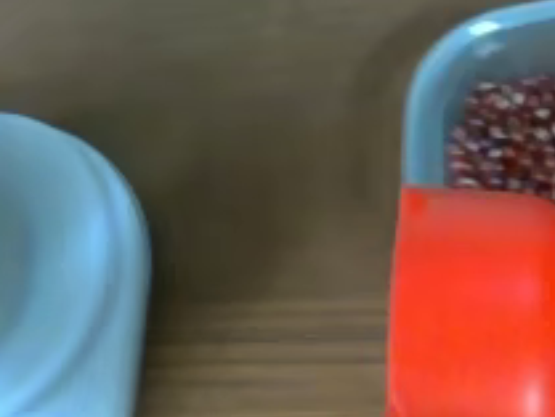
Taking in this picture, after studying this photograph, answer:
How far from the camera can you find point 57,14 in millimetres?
481

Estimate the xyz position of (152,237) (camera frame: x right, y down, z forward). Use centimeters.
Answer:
(-5.5, 1.4, 40.3)

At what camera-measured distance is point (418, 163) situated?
291 mm

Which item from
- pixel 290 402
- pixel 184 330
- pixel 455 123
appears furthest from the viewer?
pixel 184 330

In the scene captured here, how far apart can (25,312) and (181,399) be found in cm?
7.2

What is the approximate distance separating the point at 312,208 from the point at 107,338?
0.102 metres

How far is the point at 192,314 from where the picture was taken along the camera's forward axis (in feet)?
1.246

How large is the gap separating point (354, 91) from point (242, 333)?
0.401 feet

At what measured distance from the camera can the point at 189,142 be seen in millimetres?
419

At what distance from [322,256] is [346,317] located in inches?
1.19

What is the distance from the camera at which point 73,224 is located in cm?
37.1

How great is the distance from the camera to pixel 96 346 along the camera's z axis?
0.360 m

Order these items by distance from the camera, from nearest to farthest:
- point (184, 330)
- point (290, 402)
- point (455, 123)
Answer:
point (455, 123) → point (290, 402) → point (184, 330)

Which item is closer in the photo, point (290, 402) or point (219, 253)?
point (290, 402)

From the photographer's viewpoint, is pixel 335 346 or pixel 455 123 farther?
pixel 335 346

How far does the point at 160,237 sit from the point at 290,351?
0.086m

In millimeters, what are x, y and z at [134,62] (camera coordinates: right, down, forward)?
(-69, -71, 450)

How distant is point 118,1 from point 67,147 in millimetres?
114

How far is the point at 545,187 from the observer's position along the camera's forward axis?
29.6 centimetres

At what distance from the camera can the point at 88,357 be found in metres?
0.359

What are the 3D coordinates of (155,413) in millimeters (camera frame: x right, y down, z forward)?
(-51, 87, 367)

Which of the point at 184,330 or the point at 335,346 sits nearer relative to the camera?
the point at 335,346

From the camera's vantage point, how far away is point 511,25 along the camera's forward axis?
0.986 feet
